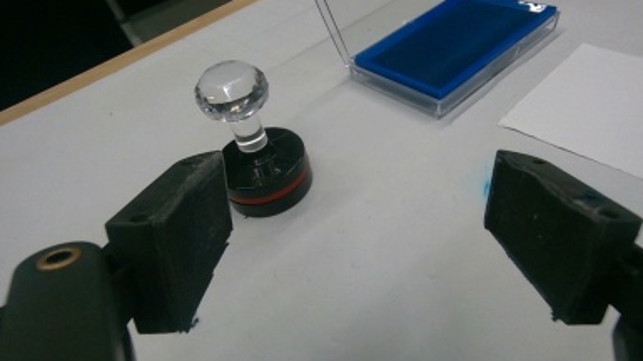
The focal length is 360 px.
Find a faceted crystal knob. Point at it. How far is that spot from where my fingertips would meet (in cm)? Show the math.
Where the fingertips would meet: pixel (357, 182), depth ≈ 10.8 cm
Faceted crystal knob: pixel (231, 87), depth ≈ 16.5 cm
Ahead = object depth - fingertip depth = 16.5 - 10.8 = 5.7 cm
Right of the fingertips ≈ -5.5 cm
Down from the fingertips ≈ -4.6 cm
Distance = sqrt(ahead^2 + right^2 + down^2) = sqrt(5.7^2 + (-5.5)^2 + (-4.6)^2) = 9.2 cm
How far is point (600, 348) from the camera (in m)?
0.133
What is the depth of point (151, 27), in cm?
148.4
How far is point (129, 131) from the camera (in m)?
0.290
